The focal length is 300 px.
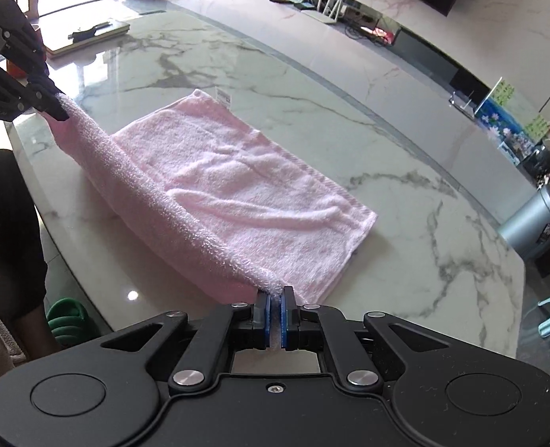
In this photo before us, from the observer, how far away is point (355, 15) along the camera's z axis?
137.2 cm

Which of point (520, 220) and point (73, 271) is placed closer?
point (73, 271)

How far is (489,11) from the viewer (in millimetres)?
884

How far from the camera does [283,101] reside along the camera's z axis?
498mm

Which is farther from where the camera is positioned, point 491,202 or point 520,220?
point 491,202

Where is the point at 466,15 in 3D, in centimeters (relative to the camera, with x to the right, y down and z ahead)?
(98.0, -106.3, 98.5)

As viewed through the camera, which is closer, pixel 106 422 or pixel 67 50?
pixel 106 422

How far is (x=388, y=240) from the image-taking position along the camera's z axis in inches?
14.81

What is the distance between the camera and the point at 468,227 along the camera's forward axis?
1.503 feet

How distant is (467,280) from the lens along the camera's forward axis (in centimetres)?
37.9

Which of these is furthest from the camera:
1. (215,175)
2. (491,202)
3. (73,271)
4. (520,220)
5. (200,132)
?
(491,202)

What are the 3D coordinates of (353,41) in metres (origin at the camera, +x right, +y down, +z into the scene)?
(0.406, -0.945, 1.285)

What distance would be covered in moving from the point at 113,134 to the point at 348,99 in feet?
4.518

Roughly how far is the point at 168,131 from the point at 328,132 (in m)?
0.265

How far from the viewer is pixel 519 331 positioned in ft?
1.158

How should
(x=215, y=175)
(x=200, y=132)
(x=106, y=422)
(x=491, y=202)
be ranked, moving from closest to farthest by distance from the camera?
(x=106, y=422) < (x=215, y=175) < (x=200, y=132) < (x=491, y=202)

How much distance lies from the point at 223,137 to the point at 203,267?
10.00 inches

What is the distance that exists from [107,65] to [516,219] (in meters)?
1.616

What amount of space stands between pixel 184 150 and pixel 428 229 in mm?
370

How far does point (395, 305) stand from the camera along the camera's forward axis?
31.8 cm

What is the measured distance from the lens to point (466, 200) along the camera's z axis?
0.506m

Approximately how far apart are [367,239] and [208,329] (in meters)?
0.316

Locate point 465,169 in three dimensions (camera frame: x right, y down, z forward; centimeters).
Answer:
(97.5, -27.4, 126.6)
